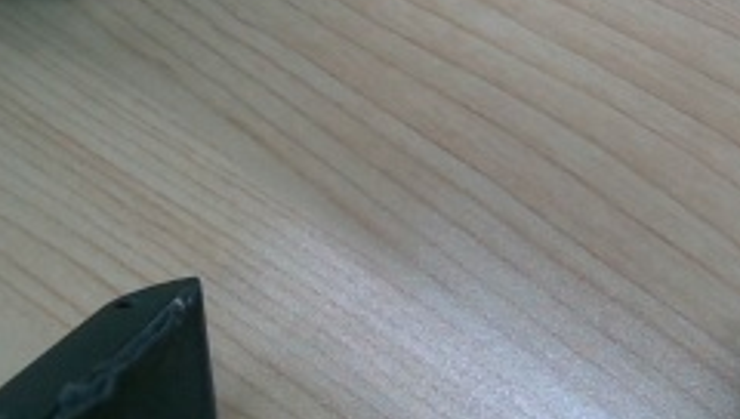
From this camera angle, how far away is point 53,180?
12.9 cm

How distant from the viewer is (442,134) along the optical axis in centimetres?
12.5

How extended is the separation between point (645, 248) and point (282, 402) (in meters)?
0.06

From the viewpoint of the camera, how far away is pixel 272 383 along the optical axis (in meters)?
0.10

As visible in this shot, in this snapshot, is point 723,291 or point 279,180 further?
point 279,180

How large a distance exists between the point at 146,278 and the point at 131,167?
24mm

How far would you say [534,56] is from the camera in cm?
13.3

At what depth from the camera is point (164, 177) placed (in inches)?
4.98

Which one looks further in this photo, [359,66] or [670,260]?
[359,66]

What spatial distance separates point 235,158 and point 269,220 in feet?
0.05

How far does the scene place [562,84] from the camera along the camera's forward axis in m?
0.13

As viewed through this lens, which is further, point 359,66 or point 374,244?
point 359,66

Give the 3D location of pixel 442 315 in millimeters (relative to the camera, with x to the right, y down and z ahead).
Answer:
(12, 17, 106)

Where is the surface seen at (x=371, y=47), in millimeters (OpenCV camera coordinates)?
(1, -32, 139)

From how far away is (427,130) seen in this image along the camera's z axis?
126 mm

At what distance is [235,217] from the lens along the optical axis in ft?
0.40

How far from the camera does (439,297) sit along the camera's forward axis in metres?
0.11

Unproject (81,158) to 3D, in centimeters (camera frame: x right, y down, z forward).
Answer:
(-5.2, -0.9, 13.1)

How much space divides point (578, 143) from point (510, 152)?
13 mm

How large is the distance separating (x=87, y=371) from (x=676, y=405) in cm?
7.9

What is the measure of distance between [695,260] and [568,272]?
2.2 cm
